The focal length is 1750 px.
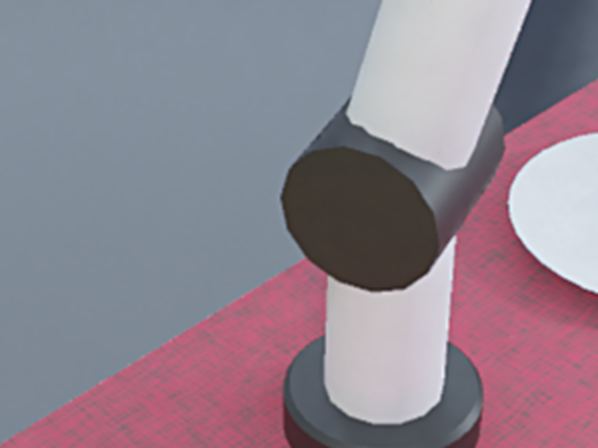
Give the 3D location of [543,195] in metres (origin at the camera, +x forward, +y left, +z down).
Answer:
(1.262, -0.177, -0.021)

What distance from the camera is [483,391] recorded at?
41.97 inches

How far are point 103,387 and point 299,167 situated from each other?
254 mm

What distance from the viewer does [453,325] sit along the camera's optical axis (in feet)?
3.820

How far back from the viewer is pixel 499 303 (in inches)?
46.58

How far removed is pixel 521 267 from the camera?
121.5 centimetres

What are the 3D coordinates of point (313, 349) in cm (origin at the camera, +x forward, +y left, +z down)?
(109.1, -0.9, 7.7)

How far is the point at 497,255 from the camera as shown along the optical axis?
4.020 feet

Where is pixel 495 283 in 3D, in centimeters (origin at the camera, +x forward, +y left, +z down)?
(120.0, -13.4, 4.1)

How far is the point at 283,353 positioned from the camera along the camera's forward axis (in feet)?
3.742

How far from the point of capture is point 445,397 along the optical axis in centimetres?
105.6

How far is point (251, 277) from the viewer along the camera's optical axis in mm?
2650

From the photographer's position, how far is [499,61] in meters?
0.889
